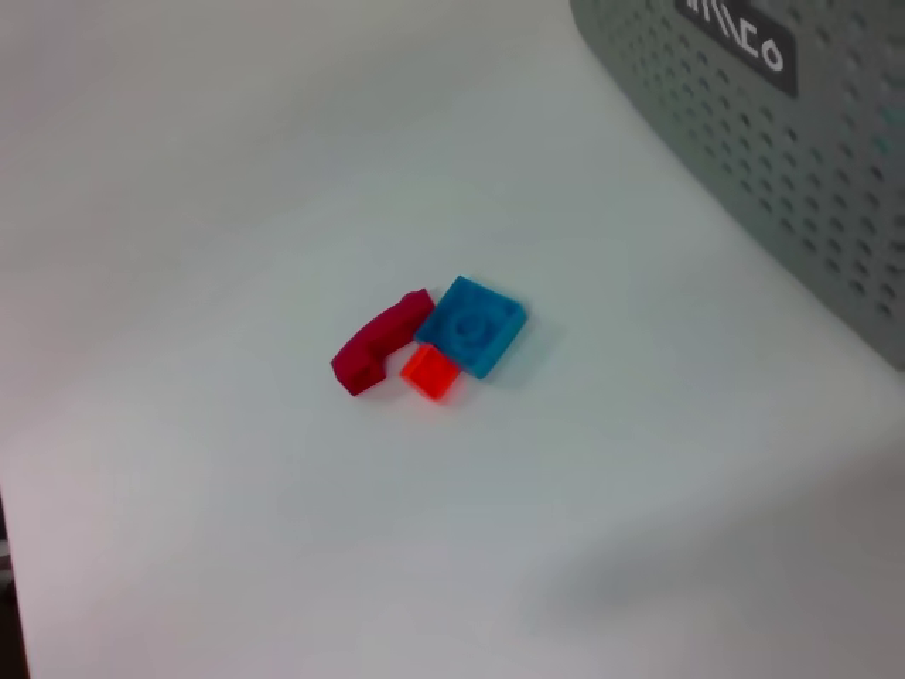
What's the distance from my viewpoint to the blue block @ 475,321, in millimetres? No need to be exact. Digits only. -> 332
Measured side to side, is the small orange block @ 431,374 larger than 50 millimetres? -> No.
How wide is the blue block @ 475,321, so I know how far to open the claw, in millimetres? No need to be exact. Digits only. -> 33
